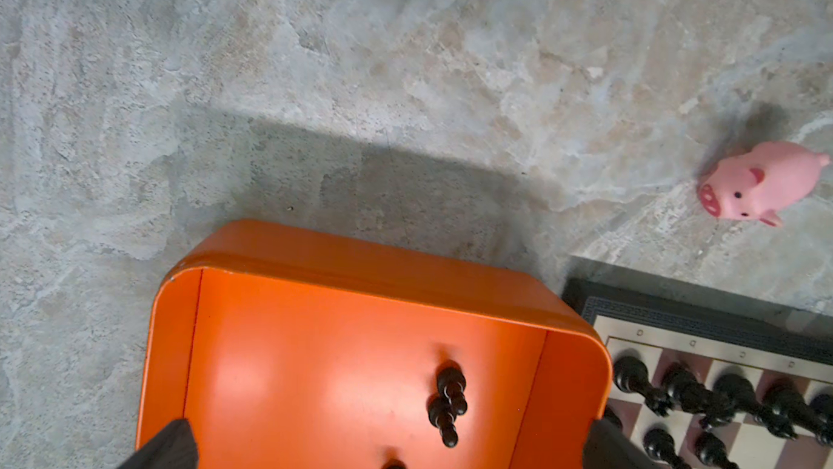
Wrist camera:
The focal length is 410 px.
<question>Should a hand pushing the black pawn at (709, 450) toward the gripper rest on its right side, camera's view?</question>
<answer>Yes.</answer>
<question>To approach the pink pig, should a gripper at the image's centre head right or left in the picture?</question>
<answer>Right.</answer>
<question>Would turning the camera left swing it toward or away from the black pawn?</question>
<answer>Away from.</answer>
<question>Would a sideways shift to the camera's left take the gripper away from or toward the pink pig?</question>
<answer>Away from.</answer>
